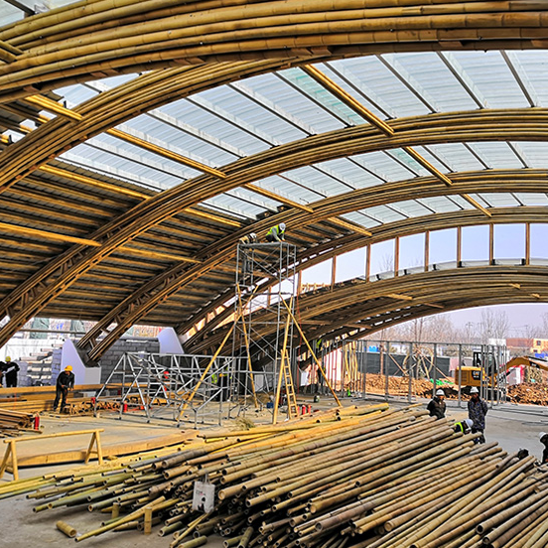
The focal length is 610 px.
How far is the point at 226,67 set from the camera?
1192cm

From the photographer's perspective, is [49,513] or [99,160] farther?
[99,160]

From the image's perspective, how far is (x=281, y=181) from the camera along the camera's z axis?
21.7 m

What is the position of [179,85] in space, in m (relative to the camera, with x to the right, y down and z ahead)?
(-1.97, -3.92, 12.68)

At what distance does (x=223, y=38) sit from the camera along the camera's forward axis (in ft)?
26.4

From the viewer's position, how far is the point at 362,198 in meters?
23.0

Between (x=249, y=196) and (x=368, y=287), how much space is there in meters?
10.3

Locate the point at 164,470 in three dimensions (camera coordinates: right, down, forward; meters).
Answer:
(-1.90, 3.40, 10.50)

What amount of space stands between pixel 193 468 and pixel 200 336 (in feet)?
77.5

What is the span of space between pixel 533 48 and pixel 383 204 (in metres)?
16.3

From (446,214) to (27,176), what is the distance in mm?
16993

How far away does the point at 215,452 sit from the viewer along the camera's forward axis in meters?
11.1

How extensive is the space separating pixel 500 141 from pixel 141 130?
9.63m

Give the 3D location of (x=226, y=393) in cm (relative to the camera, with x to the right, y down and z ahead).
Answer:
(-274, 694, 3518)

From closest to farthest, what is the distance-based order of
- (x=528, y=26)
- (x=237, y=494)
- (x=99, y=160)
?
(x=528, y=26)
(x=237, y=494)
(x=99, y=160)

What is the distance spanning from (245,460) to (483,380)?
1109 inches

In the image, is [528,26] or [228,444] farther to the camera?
[228,444]

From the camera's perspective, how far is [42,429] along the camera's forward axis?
1833 cm

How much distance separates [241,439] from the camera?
12.5 metres

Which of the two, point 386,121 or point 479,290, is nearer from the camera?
point 386,121

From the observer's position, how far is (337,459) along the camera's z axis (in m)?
10.9

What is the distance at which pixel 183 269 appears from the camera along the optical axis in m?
27.5

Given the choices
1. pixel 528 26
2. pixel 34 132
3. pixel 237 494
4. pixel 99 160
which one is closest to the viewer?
pixel 528 26
